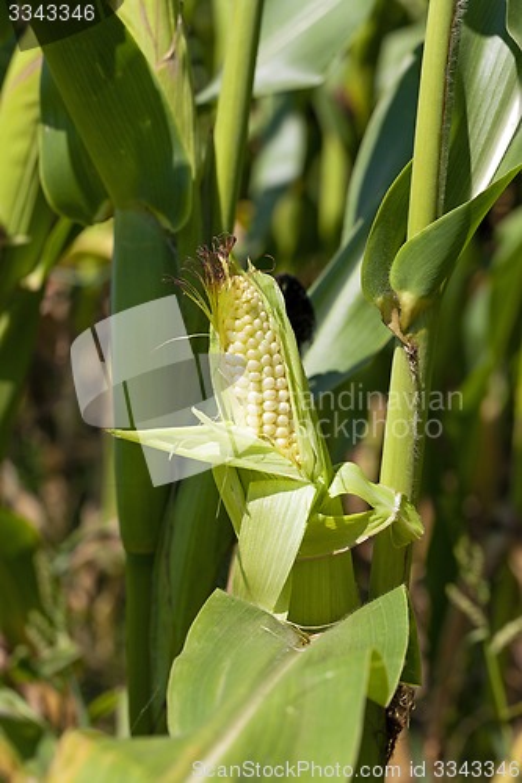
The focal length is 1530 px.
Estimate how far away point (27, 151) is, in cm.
120.9
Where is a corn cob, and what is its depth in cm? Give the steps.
Location: (248, 350)
Edges: (213, 248), (293, 461)
Apparent size = sqrt((293 - 213)^2 + (461 - 248)^2) = 228 px
Physical size: about 12.6 cm
Distance = focal length * physical size / apparent size = 1530 * 12.6 / 228 = 84.6 cm
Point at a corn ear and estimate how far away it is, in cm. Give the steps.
Location: (275, 454)
Edges: (206, 251), (331, 620)
Apparent size = sqrt((331 - 206)^2 + (620 - 251)^2) = 390 px
Physical size: about 21.6 cm
Distance = focal length * physical size / apparent size = 1530 * 21.6 / 390 = 84.7 cm
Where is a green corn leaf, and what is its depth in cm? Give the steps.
Location: (257, 697)
Edges: (47, 779), (408, 638)
Apparent size = sqrt((408 - 47)^2 + (779 - 638)^2) = 388 px
Physical size: about 18.7 cm
Distance = focal length * physical size / apparent size = 1530 * 18.7 / 388 = 73.7 cm
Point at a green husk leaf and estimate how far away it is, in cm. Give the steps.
Location: (217, 447)
Edges: (110, 431), (298, 469)
Apparent size = sqrt((298 - 110)^2 + (469 - 431)^2) = 192 px
Physical size: about 10.5 cm
Distance = focal length * physical size / apparent size = 1530 * 10.5 / 192 = 83.7 cm
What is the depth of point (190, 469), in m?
1.015
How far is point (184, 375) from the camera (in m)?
0.989
